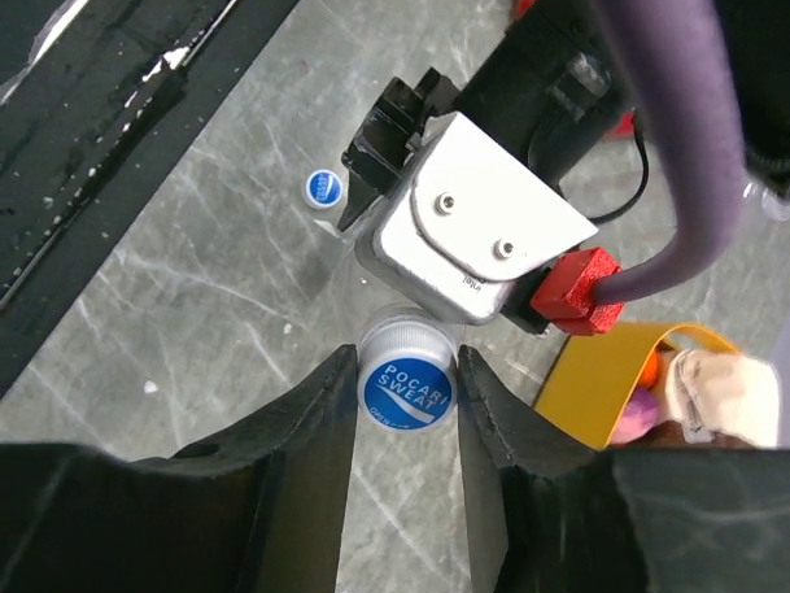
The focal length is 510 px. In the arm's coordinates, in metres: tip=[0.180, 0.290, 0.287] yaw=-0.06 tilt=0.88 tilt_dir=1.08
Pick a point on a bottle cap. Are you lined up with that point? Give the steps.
Bottle cap: at (407, 388)
Going straight down, the gripper lands at: (406, 358)
Error right in the image ~ -0.004 m
Error up in the image ~ -0.006 m
Image right, in the arm's axes = (cos(yaw), sin(yaw)) = (cos(-0.06), sin(-0.06)) = (0.998, -0.060)
Image up, in the arm's axes = (-sin(yaw), cos(yaw)) = (0.060, 0.998)
Move = error right * image right + error up * image up = -0.004 * (0.998, -0.060) + (-0.006) * (0.060, 0.998) = (-0.004, -0.006) m
New position = tip + move = (0.180, 0.290) + (-0.004, -0.006) = (0.176, 0.284) m
Distance to move = sqrt((-0.004)**2 + (-0.006)**2) = 0.007 m
Lined up (within 0.02 m)? 0.007 < 0.02, so yes
